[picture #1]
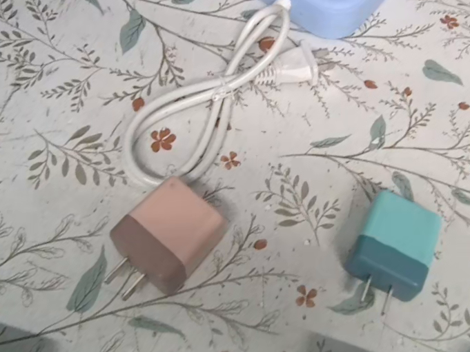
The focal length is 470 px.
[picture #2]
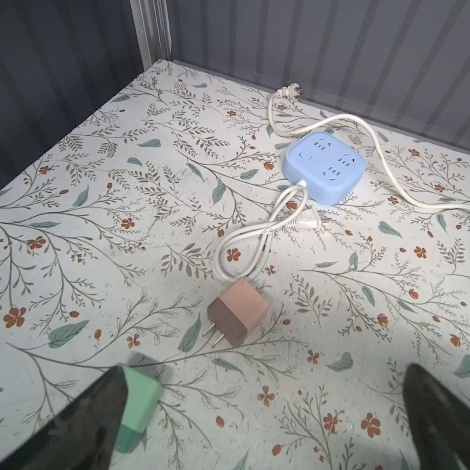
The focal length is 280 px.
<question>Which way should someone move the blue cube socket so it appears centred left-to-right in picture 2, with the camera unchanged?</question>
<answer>Left</answer>
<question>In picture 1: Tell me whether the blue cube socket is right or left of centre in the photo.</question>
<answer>Right</answer>
